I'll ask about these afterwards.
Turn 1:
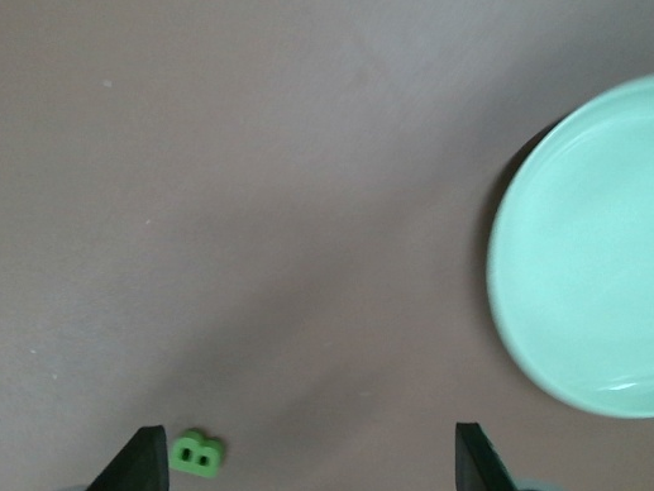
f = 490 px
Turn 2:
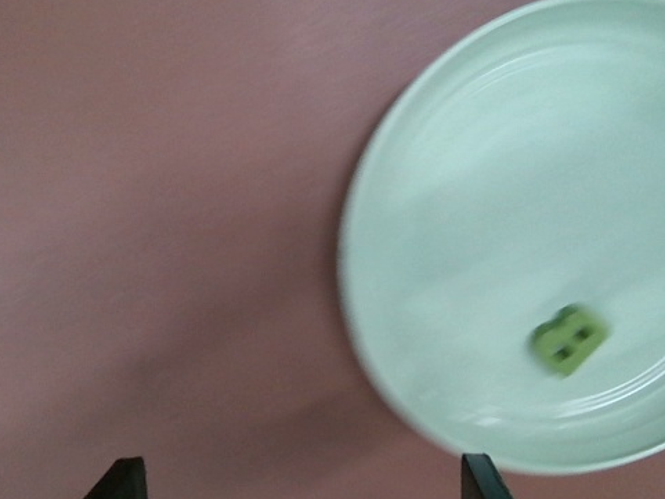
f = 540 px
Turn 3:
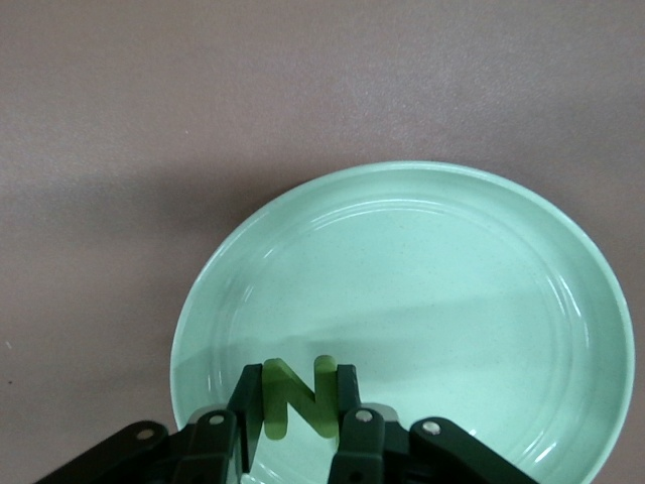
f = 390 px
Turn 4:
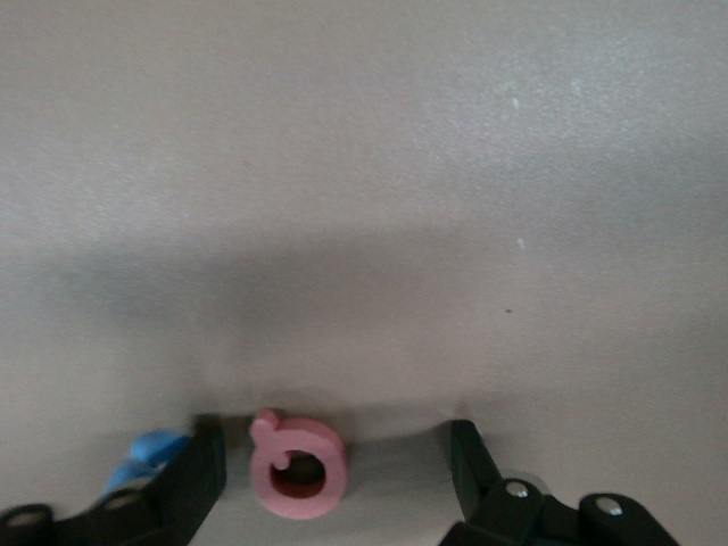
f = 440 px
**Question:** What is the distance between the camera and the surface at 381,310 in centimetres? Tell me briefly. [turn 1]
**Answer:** About 30.5 centimetres.

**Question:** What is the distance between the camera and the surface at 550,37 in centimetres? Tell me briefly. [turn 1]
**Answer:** Around 27.7 centimetres.

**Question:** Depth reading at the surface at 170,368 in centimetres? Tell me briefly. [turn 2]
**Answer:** It's 24.7 centimetres away.

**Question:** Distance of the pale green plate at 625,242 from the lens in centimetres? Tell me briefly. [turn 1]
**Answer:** Somewhere near 29.3 centimetres.

